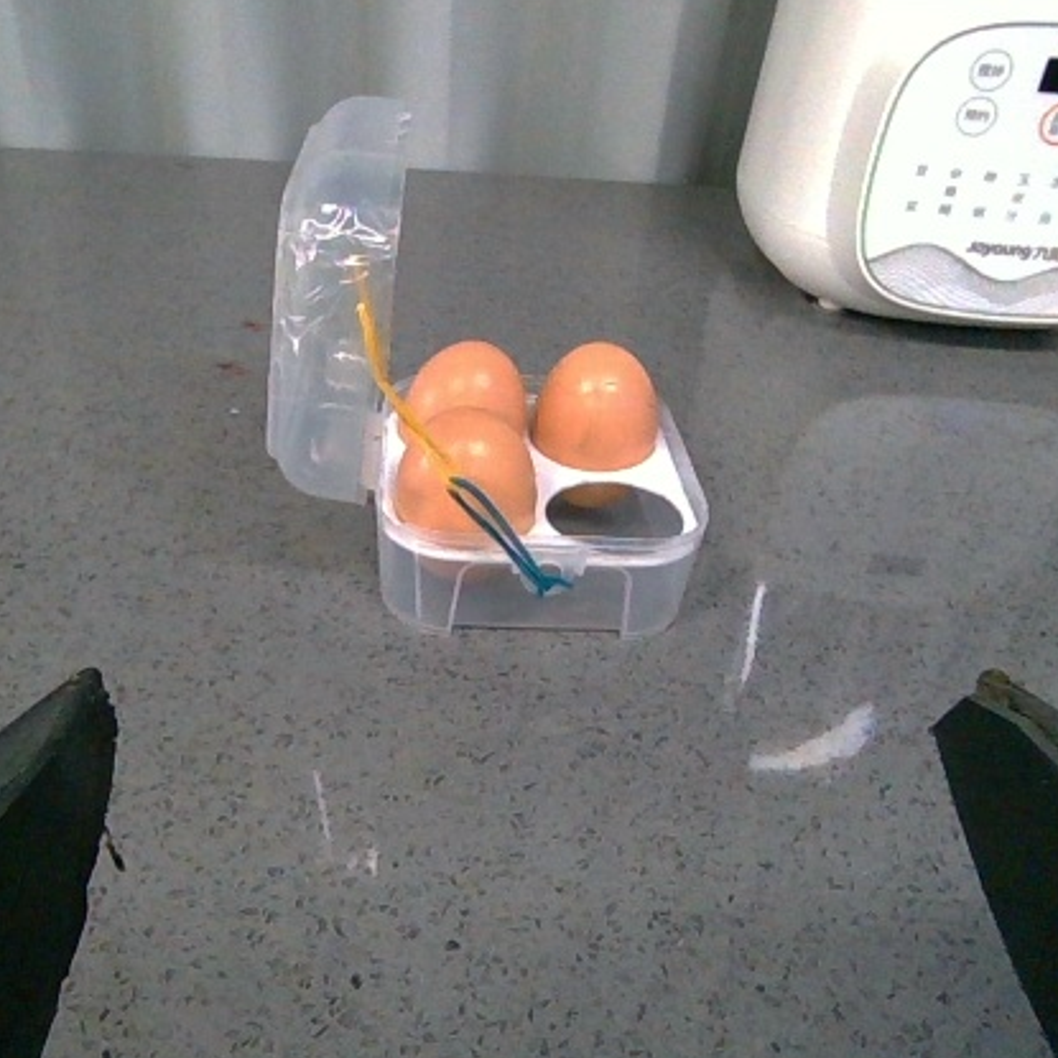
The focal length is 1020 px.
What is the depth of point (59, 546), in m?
0.333
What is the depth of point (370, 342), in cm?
25.9
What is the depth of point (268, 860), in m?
0.235
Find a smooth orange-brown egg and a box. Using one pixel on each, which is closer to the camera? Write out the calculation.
Smooth orange-brown egg: at (600, 404), depth ≈ 32.2 cm
Box: at (623, 557), depth ≈ 28.9 cm
Compare the depths: 28.9 < 32.2
Answer: box
